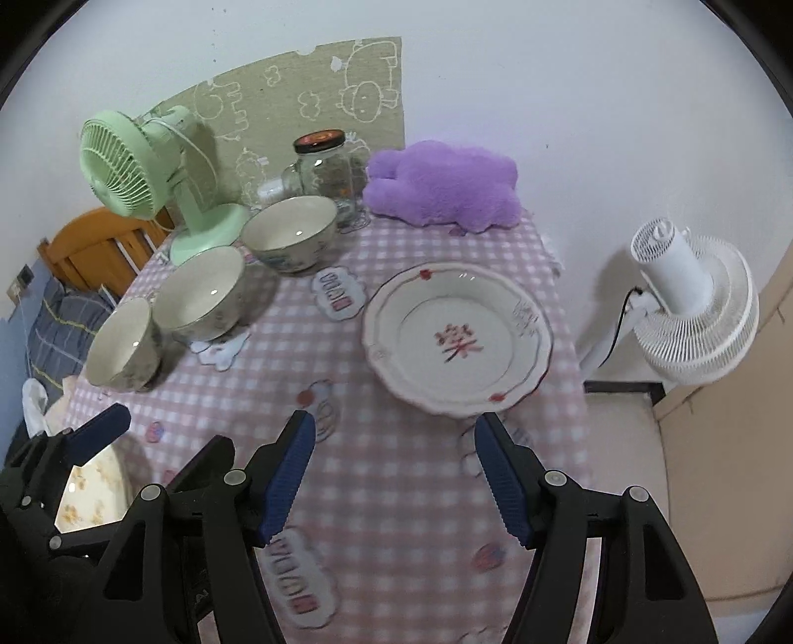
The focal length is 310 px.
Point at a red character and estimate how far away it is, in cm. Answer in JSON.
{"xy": [456, 337], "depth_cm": 30.0}
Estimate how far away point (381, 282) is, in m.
0.357
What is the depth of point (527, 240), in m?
0.396
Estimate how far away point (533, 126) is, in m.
0.349
